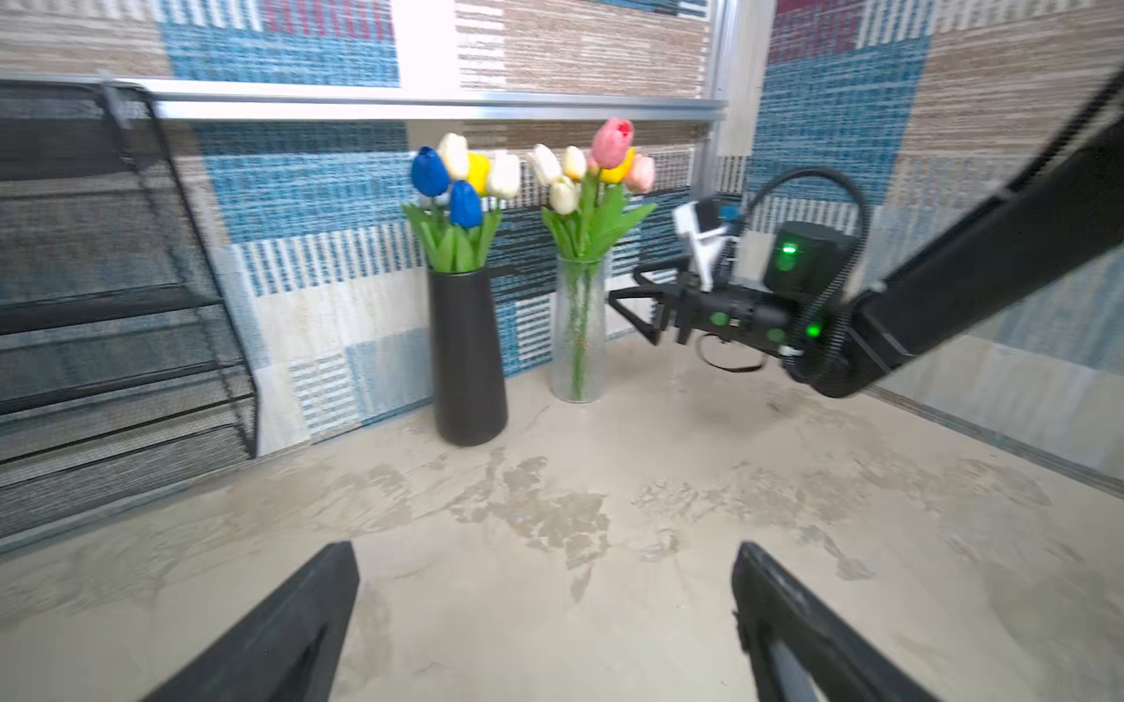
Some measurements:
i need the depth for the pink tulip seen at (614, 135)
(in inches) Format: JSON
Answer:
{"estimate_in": 15.0}
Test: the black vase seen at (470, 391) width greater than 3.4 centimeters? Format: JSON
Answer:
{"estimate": true}
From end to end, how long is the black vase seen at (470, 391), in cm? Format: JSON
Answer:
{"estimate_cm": 20.9}
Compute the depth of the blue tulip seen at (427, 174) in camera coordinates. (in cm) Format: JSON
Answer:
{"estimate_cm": 36.7}
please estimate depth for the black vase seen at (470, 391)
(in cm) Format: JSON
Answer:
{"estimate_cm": 48.1}
